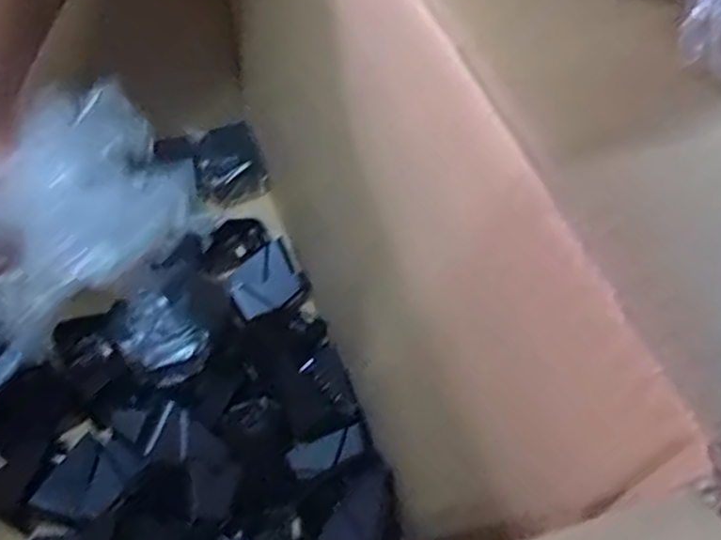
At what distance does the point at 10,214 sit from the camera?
481 millimetres

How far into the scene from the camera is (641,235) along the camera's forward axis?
18.6 centimetres

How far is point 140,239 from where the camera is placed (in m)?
0.54

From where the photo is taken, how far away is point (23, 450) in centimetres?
53.8

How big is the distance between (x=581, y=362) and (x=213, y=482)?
1.137 feet

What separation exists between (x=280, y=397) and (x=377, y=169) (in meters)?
0.28

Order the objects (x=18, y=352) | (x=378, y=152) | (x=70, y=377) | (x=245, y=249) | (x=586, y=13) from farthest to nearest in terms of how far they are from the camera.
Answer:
1. (x=245, y=249)
2. (x=70, y=377)
3. (x=18, y=352)
4. (x=378, y=152)
5. (x=586, y=13)

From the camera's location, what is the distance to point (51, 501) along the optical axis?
47.7cm

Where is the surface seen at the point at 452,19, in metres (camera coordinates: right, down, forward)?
(0.030, -0.083, 0.231)

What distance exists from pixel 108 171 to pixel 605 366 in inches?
17.24

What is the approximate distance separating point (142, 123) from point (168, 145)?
0.348 feet

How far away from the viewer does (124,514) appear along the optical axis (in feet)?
1.48

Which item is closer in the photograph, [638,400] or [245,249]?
[638,400]

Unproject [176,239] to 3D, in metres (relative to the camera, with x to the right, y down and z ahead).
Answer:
(-0.151, -0.025, 0.564)

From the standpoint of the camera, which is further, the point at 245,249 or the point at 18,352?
the point at 245,249

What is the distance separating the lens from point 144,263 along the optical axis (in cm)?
54.5

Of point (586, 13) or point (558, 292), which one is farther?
point (586, 13)

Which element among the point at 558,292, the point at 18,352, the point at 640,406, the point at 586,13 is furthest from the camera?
the point at 18,352

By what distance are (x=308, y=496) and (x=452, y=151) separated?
1.063 ft

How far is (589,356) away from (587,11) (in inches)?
4.90

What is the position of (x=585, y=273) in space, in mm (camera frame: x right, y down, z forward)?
(58, 1, 183)

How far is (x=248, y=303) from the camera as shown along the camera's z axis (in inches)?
22.22

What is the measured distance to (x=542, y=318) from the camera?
0.677 ft
